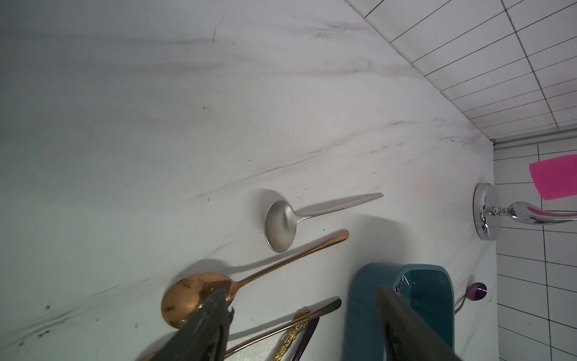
What is the distance between the camera and the rose-gold spoon near [249, 278]? (in metres)
Answer:
0.198 meters
how far between the rose-gold spoon near [249, 278] and the point at [308, 297]
(in metres)
Answer:
0.081 meters
For the point at [493, 77] and the point at [58, 204], how much farther from the camera is the first? (in metres)
Answer:
0.290 meters
For this image, determine the depth of the point at [308, 297]. (in metres)
Answer:
0.237 meters
How far away does the point at [415, 344] sit from the point where this was shot? (in metres)
Answer:
0.064 meters
Find the real distance, not the image one, between the point at [367, 12] and the point at [111, 263]. (in metres)
Answer:
0.421 meters
